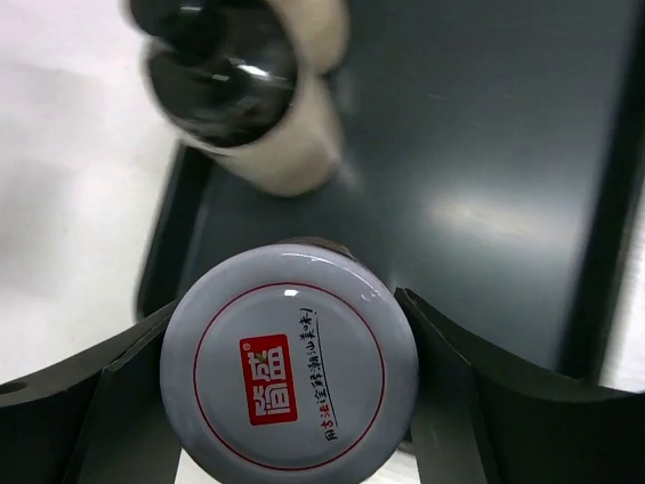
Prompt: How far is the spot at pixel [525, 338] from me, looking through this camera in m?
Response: 0.232

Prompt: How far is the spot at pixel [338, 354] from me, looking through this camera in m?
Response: 0.095

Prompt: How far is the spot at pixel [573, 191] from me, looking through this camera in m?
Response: 0.236

